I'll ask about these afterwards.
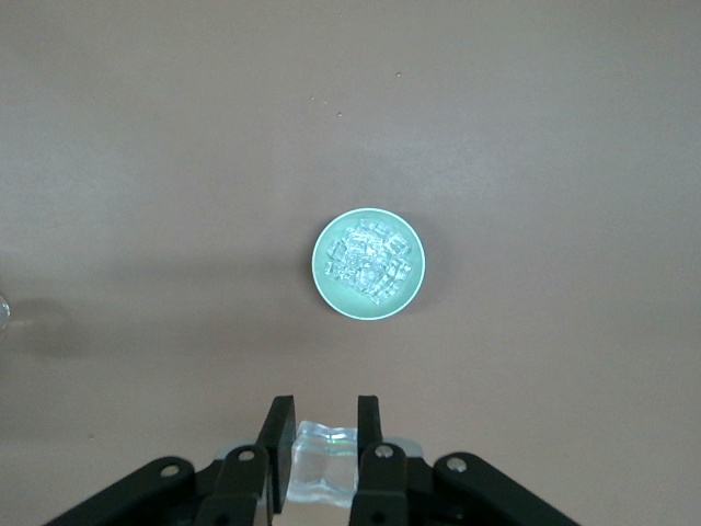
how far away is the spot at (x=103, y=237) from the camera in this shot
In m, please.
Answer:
About 0.555 meters from the camera.
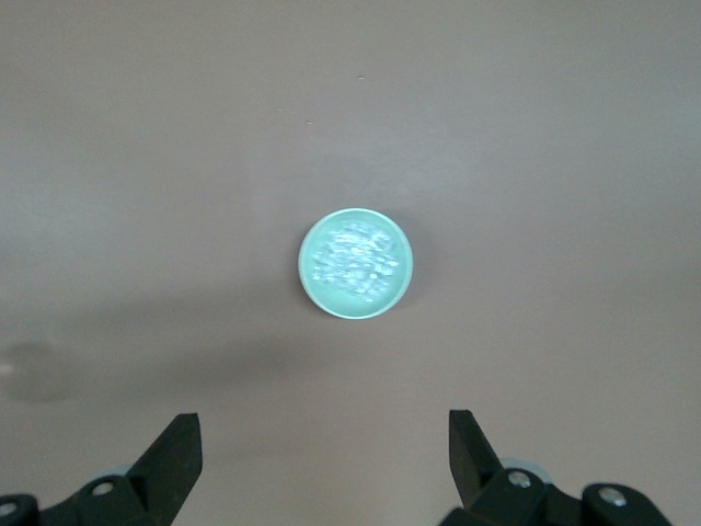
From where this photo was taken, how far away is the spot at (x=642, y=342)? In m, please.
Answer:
The camera is 0.600 meters from the spot at (x=642, y=342).
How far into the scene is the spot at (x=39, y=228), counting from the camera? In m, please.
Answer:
Roughly 0.537 meters.
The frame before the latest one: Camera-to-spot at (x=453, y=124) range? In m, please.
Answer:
Estimated at 0.532 meters.
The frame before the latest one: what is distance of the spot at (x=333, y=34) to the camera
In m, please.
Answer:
Around 0.518 meters.
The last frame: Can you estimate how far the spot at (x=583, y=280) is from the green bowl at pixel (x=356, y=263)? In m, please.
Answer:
Just about 0.319 meters.
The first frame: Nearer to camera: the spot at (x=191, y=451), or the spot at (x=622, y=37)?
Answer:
Pretty sure it's the spot at (x=622, y=37).
